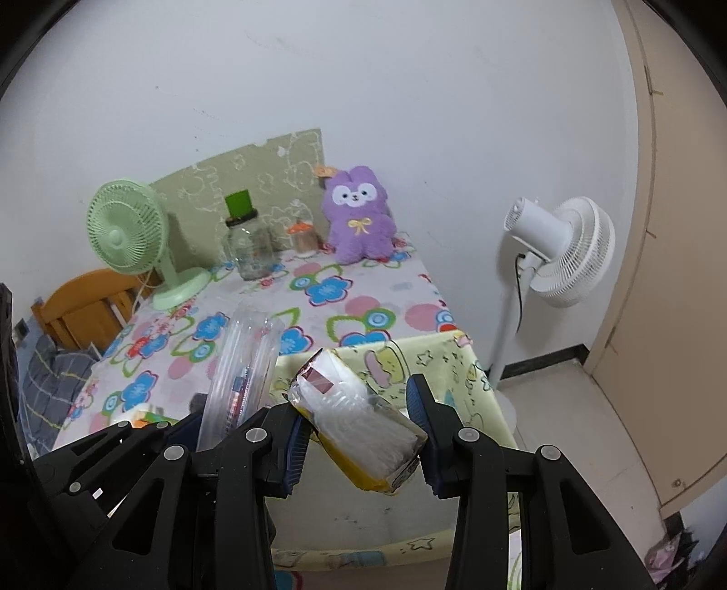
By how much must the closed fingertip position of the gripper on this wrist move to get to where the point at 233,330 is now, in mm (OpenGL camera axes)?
(-66, 27, -2)

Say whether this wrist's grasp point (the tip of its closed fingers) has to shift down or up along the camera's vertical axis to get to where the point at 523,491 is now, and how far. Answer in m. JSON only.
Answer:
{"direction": "down", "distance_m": 0.018}

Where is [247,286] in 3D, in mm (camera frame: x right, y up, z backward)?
(-235, 51, -545)

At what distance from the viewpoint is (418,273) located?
0.490m

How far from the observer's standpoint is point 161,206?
413 millimetres

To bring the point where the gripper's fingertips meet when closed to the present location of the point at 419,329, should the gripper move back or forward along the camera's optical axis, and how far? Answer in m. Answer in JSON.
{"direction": "forward", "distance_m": 0.239}

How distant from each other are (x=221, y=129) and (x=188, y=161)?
0.390 ft

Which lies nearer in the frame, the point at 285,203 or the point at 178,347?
the point at 178,347

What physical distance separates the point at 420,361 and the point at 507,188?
2.099 feet

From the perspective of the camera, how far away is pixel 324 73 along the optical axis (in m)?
0.443

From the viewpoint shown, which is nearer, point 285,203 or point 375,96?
point 375,96

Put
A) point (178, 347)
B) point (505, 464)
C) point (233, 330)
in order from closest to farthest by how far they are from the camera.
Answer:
point (505, 464) < point (233, 330) < point (178, 347)

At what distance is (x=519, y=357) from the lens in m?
1.022

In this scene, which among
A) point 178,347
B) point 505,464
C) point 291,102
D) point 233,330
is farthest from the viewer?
point 291,102

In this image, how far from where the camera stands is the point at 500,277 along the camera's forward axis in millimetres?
775

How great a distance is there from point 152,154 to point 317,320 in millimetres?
632

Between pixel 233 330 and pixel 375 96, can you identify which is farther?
pixel 375 96

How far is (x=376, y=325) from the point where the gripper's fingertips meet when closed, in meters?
0.261

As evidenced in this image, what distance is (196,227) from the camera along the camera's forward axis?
2.034 feet

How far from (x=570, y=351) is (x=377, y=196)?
116.4cm

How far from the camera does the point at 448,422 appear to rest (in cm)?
8.3

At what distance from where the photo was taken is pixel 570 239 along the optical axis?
1.599 ft

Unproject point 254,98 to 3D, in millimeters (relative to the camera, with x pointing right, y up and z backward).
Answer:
(-239, 478, -459)

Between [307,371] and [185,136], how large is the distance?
716 millimetres

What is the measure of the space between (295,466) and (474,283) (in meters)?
0.801

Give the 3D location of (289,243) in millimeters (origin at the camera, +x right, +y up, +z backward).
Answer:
(-180, 172, -675)

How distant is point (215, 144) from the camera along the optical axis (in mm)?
508
